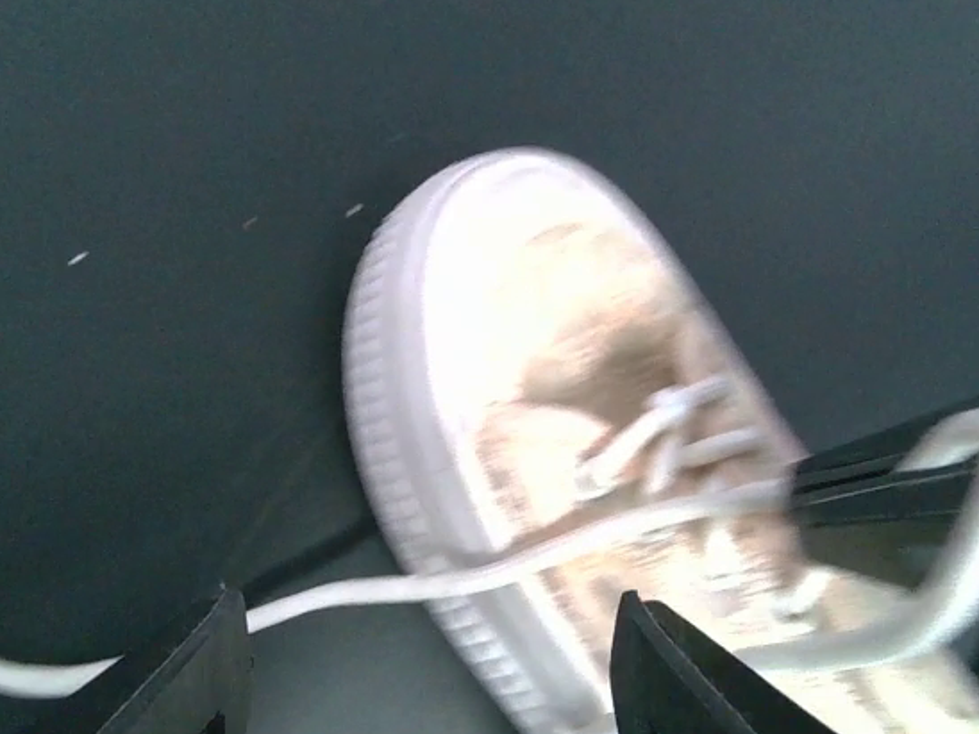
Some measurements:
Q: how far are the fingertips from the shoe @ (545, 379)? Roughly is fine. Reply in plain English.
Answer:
Distance from the claw tips to the shoe @ (545, 379) is estimated at 9 centimeters.
